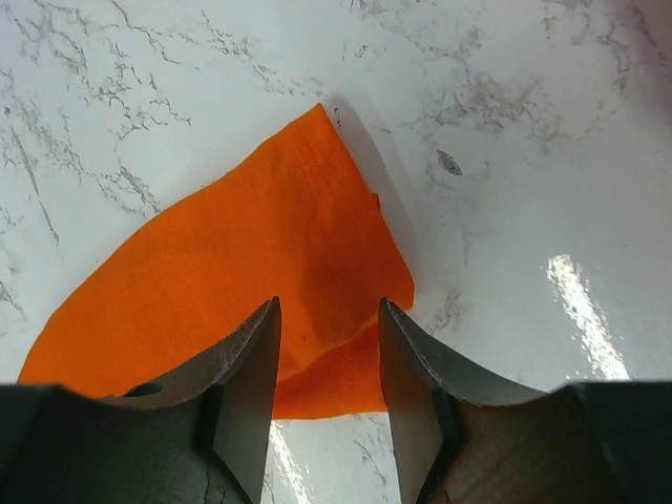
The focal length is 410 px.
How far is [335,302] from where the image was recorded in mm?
179

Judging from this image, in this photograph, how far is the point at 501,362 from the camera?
172 millimetres

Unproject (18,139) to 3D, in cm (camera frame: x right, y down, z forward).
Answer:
(-21.1, -7.6, 27.1)

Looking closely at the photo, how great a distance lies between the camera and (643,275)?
0.151 metres

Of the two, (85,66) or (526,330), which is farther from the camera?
(85,66)

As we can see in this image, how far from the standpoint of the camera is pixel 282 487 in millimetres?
216

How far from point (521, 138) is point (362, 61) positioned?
77mm

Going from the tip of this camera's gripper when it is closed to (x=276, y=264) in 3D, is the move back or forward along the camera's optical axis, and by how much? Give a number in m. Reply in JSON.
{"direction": "forward", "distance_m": 0.038}

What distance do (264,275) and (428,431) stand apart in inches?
5.13

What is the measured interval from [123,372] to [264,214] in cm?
12.4

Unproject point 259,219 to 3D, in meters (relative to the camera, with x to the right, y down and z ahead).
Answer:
(-0.034, -0.015, 0.189)

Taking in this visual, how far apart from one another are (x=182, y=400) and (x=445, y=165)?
0.473 ft

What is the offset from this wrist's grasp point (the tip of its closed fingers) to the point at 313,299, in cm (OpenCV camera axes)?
(-0.7, 0.0, 3.3)

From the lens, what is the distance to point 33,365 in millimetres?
251

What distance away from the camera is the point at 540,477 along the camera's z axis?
1.58 inches

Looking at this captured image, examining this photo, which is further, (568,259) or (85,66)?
(85,66)

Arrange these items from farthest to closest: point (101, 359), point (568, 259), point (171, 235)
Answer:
point (101, 359) → point (171, 235) → point (568, 259)

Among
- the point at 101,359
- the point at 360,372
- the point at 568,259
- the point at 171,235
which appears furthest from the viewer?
the point at 101,359

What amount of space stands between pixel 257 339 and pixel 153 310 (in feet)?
0.437

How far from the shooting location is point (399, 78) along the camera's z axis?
0.178m

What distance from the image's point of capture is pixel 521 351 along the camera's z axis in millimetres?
168

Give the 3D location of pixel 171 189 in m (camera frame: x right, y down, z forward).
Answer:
(-0.090, -0.035, 0.228)

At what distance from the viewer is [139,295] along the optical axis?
217mm

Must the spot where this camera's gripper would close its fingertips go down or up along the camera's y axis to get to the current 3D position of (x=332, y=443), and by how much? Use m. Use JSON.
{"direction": "down", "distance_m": 0.074}

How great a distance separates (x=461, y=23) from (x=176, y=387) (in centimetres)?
17.1

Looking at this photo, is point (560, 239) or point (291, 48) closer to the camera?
point (560, 239)

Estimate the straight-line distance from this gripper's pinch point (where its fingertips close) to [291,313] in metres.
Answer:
0.041
